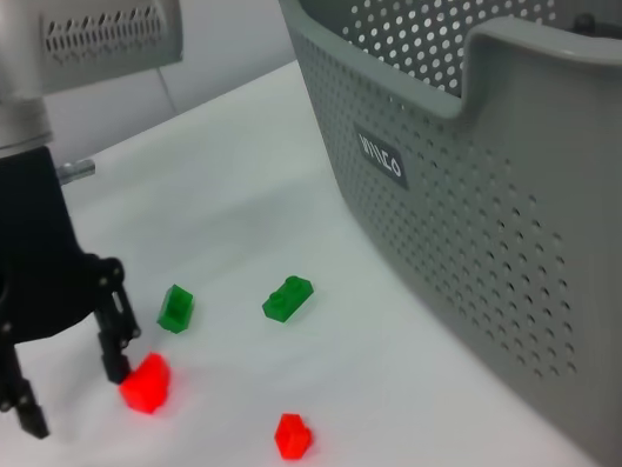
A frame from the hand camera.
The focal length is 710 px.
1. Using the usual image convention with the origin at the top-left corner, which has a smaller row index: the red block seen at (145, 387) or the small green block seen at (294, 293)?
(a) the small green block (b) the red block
a
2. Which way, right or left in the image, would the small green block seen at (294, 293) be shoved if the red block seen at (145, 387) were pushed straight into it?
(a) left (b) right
b
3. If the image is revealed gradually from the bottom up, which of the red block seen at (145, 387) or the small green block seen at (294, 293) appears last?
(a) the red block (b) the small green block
b
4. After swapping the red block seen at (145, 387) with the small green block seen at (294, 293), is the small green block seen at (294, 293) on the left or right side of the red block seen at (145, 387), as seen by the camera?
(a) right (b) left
b
